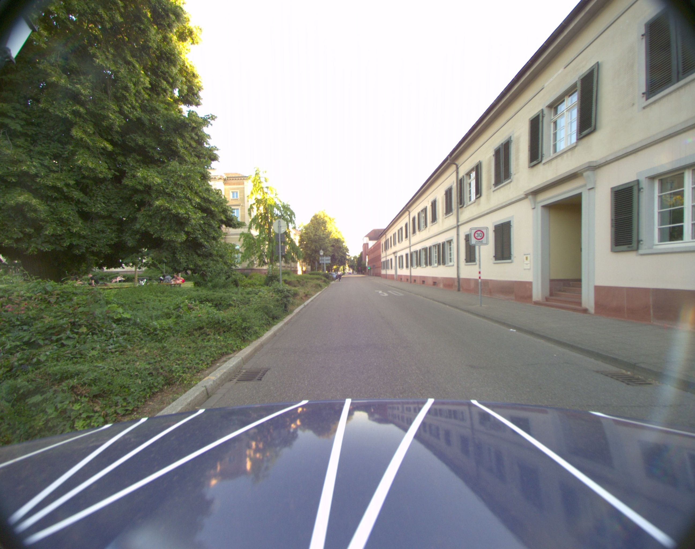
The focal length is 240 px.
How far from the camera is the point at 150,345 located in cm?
441

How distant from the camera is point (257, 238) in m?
40.4

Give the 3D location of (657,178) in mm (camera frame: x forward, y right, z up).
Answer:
(5289, 6682, 2125)

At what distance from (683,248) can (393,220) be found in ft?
95.6

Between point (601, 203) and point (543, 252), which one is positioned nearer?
point (601, 203)

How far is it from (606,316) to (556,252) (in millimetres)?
2868

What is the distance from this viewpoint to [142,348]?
13.7 feet

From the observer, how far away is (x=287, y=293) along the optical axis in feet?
29.1

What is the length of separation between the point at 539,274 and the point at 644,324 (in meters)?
3.25

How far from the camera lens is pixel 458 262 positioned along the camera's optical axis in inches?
582

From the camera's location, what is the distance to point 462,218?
14.4 metres

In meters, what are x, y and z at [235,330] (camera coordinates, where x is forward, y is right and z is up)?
(4.97, -2.32, -1.09)

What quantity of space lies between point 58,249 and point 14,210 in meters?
1.17

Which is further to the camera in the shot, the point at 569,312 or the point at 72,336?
the point at 569,312

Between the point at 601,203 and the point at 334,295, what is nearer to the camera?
the point at 601,203

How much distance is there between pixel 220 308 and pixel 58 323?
3.64m

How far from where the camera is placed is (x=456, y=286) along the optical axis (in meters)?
15.4

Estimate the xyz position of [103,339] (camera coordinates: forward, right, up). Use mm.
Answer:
(3609, -3633, -922)

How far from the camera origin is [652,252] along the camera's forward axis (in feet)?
17.9

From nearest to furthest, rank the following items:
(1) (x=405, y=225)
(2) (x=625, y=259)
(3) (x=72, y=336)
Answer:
(3) (x=72, y=336) < (2) (x=625, y=259) < (1) (x=405, y=225)

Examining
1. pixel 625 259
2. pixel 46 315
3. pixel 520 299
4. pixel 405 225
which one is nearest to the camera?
pixel 46 315

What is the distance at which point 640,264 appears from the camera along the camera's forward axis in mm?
5615

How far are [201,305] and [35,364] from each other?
4170 millimetres
